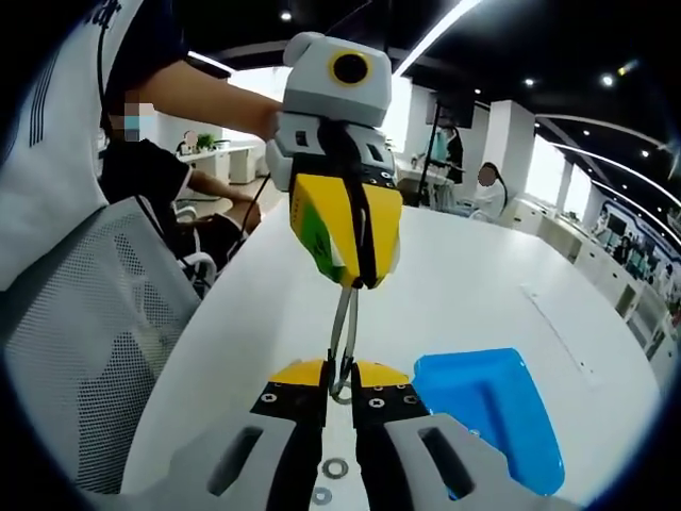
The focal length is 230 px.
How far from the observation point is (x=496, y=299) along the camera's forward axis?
0.333 m

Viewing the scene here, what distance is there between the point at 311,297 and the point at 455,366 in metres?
0.197

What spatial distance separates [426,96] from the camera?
3.135m

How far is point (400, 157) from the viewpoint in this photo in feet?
12.294

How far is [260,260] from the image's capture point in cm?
35.7

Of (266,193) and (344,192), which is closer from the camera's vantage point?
(344,192)

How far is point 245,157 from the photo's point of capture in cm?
343.9

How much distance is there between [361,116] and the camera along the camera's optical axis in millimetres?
143

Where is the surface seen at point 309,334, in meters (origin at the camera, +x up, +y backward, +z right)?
(-0.083, -0.240, -0.037)

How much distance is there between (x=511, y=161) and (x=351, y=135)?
14.155 ft

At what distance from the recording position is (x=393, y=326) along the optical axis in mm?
266

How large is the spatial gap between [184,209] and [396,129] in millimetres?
3851

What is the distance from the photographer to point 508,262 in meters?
0.480

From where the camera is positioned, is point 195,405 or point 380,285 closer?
point 195,405

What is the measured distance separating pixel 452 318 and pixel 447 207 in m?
2.349

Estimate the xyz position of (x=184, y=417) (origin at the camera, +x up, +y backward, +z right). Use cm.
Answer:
(-13.7, -12.2, -13.8)

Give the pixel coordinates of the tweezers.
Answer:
(352, 320)

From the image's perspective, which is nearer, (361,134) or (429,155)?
(361,134)
